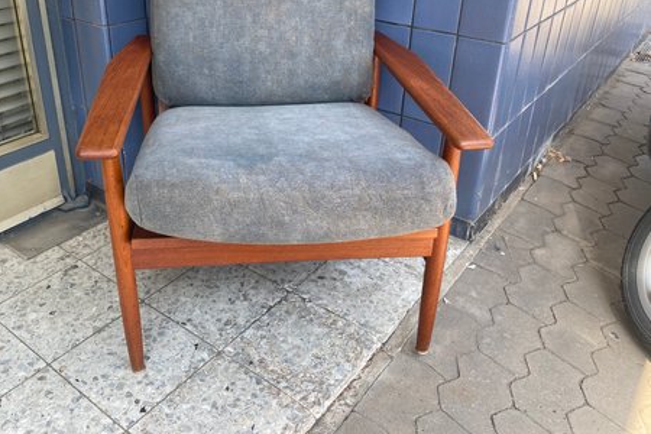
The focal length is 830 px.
How long does the gray seat cushion at [285, 175] measure from end to end? Answer in a sentence.
Along its longest axis, the gray seat cushion at [285, 175] measures 1.8ft.
Say the depth of the vintage teak armchair. Answer in a sentence.
As far as I can tell, the vintage teak armchair is 5.6ft from the camera.
I'm trying to figure out if the wooden chair frame or the gray back cushion at [262, 18] is closer to the camera. Which? Answer in a sentence.
Weighing the wooden chair frame against the gray back cushion at [262, 18] for camera distance, the nearer is the wooden chair frame.
